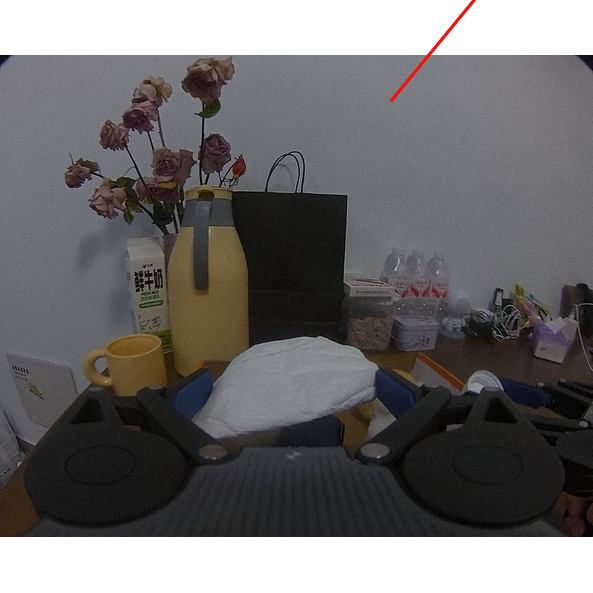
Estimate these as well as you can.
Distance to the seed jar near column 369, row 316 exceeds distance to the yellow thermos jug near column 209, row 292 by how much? 17.5 centimetres
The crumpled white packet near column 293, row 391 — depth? 13.2 centimetres
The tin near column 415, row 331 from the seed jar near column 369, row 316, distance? 12.0 centimetres
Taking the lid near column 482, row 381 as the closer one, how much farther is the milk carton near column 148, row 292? 29.7 centimetres
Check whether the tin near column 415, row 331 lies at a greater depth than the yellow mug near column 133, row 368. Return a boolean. true
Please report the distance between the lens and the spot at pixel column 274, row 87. 54.7 centimetres
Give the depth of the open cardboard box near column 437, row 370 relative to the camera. 35.0 centimetres
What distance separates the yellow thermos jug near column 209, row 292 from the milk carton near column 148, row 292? 17.3 centimetres
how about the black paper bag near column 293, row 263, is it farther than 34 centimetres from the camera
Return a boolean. true
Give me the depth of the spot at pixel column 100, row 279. 62.3 centimetres
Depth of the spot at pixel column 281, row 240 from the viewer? 54.4 centimetres
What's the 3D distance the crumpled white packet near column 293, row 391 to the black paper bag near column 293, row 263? 43.9 centimetres
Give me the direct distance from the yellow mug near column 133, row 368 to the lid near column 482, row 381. 41.3 centimetres
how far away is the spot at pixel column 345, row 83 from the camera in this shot 55.5 centimetres
